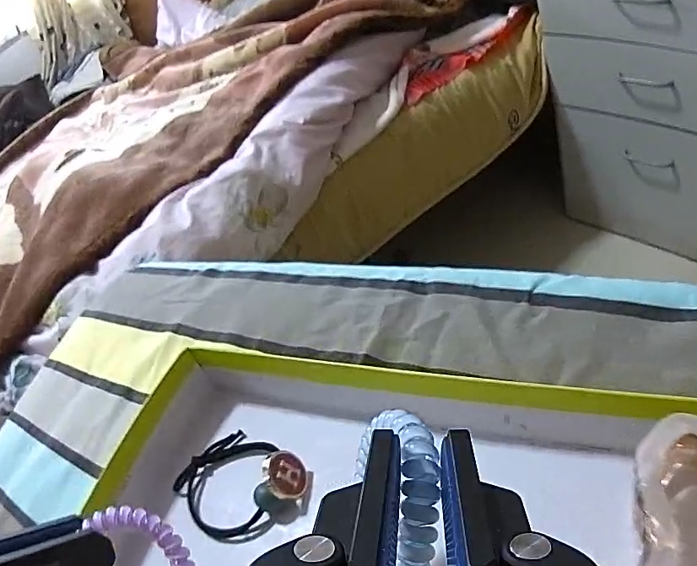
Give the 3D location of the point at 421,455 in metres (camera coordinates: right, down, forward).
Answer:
(0.017, 0.040, 0.116)

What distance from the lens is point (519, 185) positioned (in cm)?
114.6

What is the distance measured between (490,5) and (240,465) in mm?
962

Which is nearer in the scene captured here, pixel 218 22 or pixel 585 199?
pixel 585 199

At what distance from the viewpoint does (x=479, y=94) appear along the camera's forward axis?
0.802 meters

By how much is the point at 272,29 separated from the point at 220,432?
1.000 meters

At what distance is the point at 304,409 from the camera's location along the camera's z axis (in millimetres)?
237

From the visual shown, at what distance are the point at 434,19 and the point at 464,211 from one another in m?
0.440

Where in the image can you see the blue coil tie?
[415,509]

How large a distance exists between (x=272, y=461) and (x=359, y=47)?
714mm

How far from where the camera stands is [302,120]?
0.653 m

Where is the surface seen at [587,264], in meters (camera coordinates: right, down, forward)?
(0.455, -0.040, 0.920)

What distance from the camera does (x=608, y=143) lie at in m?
0.836

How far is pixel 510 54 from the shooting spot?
0.820 metres

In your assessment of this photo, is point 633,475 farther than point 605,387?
No

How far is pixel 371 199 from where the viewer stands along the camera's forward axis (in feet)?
2.477

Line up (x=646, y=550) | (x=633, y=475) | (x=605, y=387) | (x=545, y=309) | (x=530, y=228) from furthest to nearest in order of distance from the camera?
1. (x=530, y=228)
2. (x=545, y=309)
3. (x=605, y=387)
4. (x=633, y=475)
5. (x=646, y=550)

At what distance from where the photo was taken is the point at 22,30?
2053 mm
